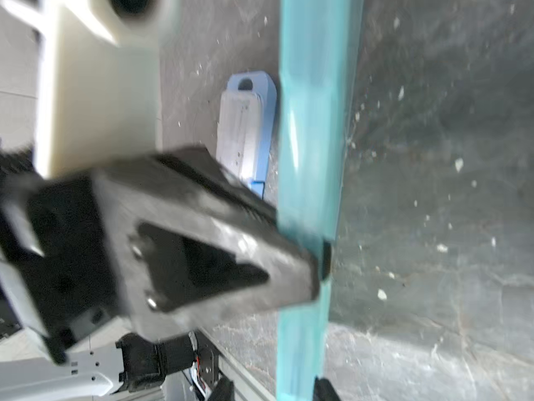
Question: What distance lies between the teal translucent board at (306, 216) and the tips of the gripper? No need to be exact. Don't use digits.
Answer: six centimetres

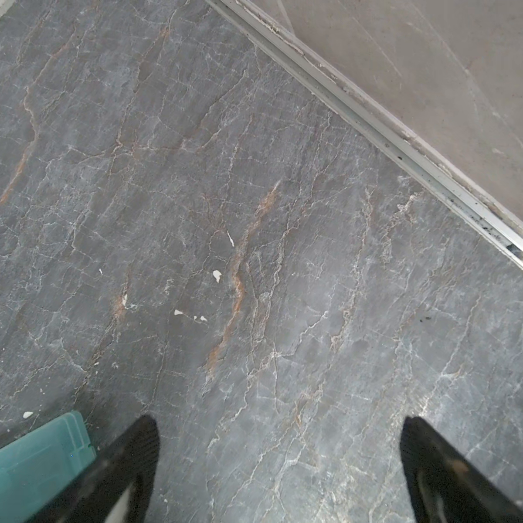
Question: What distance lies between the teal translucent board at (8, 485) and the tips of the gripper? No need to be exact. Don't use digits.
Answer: thirty-one centimetres

